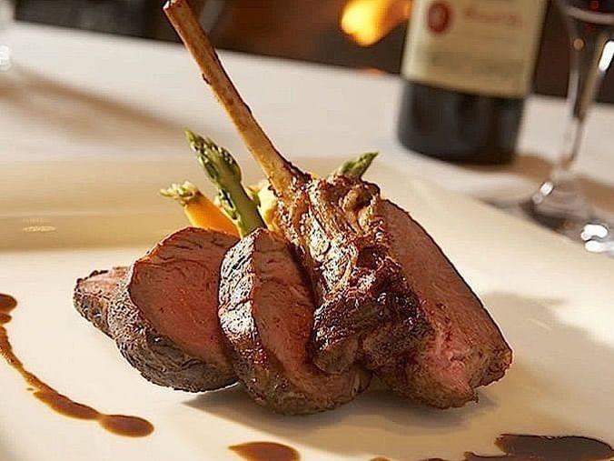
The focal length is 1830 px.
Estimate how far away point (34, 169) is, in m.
0.748
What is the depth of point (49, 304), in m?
0.664
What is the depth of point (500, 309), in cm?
70.9
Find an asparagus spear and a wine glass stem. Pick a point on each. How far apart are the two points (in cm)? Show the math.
Asparagus spear: at (226, 183), depth ≈ 70.2 cm
Wine glass stem: at (579, 107), depth ≈ 89.1 cm
Difference in the image plane ≈ 16.8 cm
Depth difference = 89.1 - 70.2 = 18.9 cm
Distance = √(difference in the image plane² + depth difference²) = √(16.8² + 18.9²) = 25.3 cm
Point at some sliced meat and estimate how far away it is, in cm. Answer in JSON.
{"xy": [449, 321], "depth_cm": 61.1}
